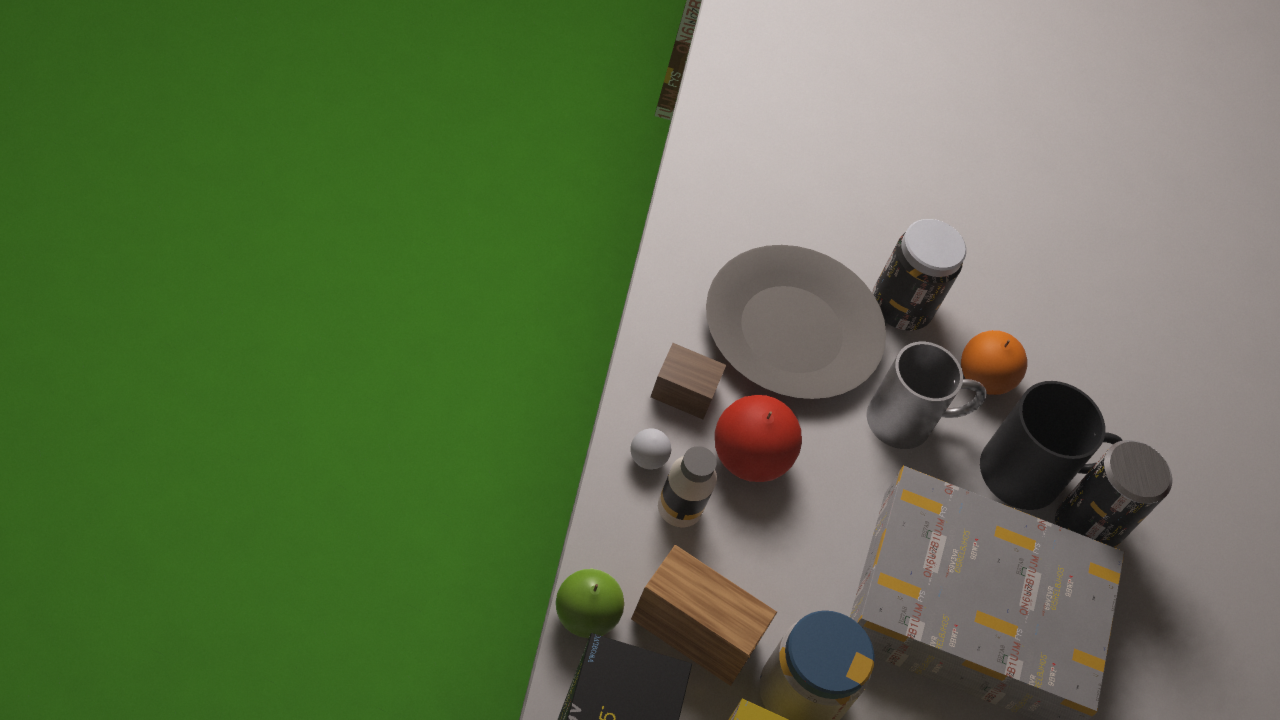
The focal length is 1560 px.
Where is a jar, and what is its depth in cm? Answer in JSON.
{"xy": [919, 274], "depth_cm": 154.7}
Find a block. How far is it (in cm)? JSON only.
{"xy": [687, 381], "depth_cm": 149.5}
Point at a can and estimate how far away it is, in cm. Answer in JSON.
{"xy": [1116, 493], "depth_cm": 142.2}
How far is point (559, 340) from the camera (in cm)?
268.8
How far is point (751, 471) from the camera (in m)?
1.45
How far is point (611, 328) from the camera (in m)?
2.72
